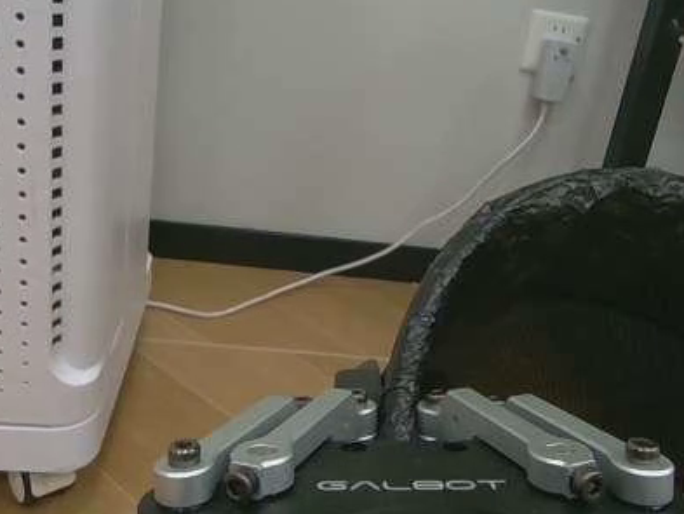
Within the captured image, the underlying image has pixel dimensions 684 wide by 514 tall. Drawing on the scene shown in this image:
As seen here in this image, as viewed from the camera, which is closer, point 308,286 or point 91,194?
point 91,194

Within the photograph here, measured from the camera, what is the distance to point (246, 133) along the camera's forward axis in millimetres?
973

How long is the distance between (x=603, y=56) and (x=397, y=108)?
306 mm

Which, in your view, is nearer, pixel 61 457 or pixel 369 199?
pixel 61 457

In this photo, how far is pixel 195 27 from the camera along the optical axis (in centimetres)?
90.8

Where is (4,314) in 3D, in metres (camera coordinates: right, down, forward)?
(-0.231, 0.039, 0.474)

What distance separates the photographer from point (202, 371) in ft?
2.572

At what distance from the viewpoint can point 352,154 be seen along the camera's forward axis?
0.998 metres

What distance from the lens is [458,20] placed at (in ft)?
3.053

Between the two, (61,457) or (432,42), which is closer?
(61,457)

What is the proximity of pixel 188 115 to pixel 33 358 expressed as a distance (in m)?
0.540

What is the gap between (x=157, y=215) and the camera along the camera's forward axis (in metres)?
1.013

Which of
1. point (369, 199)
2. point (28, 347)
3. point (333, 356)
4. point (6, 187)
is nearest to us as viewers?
point (6, 187)

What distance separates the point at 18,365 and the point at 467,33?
0.716 m

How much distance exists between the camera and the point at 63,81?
0.424m

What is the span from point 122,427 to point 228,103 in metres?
0.474

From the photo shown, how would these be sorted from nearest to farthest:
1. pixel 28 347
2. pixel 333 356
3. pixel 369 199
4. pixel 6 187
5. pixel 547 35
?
1. pixel 6 187
2. pixel 28 347
3. pixel 333 356
4. pixel 547 35
5. pixel 369 199

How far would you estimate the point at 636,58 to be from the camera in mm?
855

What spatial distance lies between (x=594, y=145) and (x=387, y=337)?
433mm

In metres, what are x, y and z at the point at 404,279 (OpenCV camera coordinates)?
(0.098, 0.034, 1.076)

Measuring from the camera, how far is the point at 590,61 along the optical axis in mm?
969

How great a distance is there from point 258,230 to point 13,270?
57.3 centimetres

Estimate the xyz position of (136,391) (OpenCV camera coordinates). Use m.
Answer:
(-0.217, 0.141, 0.736)
